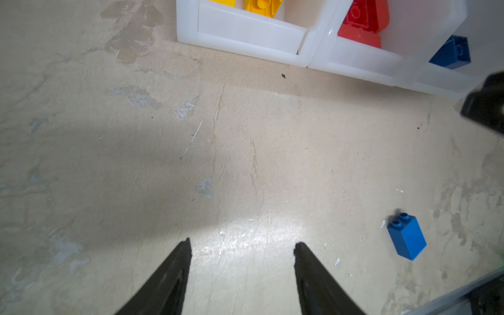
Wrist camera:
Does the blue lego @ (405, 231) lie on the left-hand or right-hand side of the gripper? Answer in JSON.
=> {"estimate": "right"}
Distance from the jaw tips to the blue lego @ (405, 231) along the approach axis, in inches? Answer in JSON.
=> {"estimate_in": 3.3}
